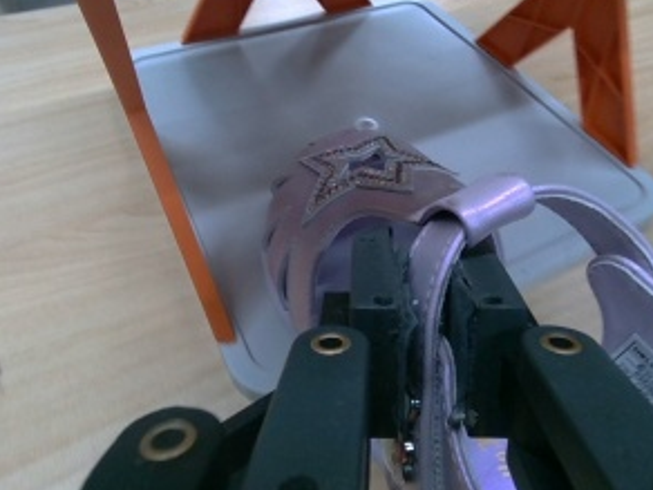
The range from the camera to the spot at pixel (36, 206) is 0.256 metres.
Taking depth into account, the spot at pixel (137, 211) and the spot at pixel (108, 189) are 0.024 metres apart.
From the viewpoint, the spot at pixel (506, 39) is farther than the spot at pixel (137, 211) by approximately 0.054 metres.
